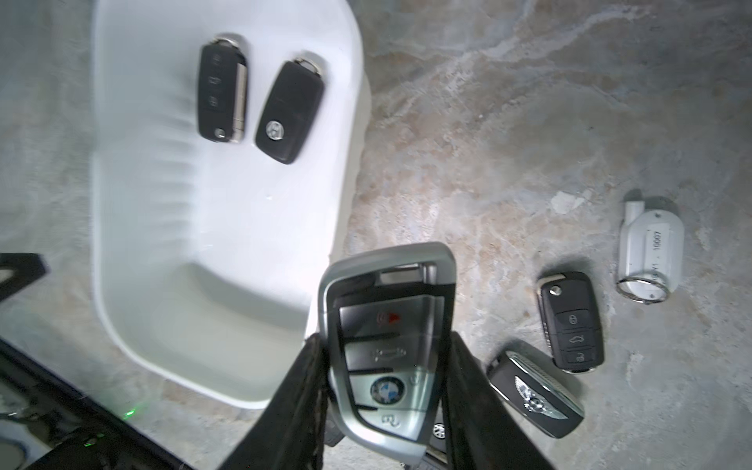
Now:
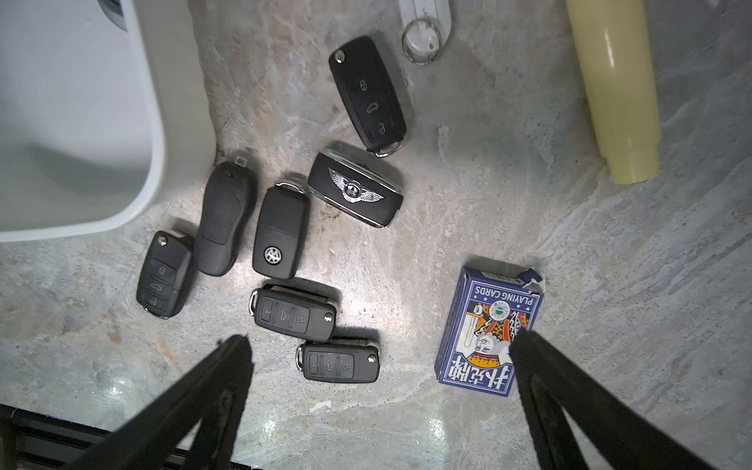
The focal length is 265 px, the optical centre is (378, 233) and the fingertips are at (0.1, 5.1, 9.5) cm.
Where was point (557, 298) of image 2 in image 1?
out of view
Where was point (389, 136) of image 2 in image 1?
[586, 365]
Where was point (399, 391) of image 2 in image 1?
out of view
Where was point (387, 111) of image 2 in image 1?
[592, 345]
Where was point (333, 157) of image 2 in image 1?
[523, 368]
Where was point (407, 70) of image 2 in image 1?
[610, 298]
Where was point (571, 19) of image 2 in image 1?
out of view
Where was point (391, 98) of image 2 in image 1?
[598, 335]
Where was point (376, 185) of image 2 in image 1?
[563, 405]
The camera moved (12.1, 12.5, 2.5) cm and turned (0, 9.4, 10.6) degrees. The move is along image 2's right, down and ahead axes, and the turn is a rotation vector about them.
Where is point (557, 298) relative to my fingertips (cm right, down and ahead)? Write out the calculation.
Match in image 1: out of view, so can't triangulate
Estimated depth ≈ 22.3 cm
Right of the camera ≈ 15.0 cm
Down from the camera ≈ 5.1 cm
Offset = (right, down, depth) - fingertips = (15.0, 5.1, 22.3) - (0.1, 5.1, 9.5) = (14.9, 0.0, 12.8) cm
If I closed now, would that point be between the fingertips? no
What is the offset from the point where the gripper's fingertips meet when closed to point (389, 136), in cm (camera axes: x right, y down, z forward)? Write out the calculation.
Match in image 1: (586, 365)
Lens distortion: small, but non-square pixels can throw off triangulation
Estimated depth ≈ 18.6 cm
Right of the camera ≈ 0.8 cm
Down from the camera ≈ -6.3 cm
Offset = (right, down, depth) - fingertips = (0.8, -6.3, 18.6) - (0.1, 5.1, 9.5) = (0.7, -11.4, 9.1) cm
If I closed now, would that point be between the fingertips? no
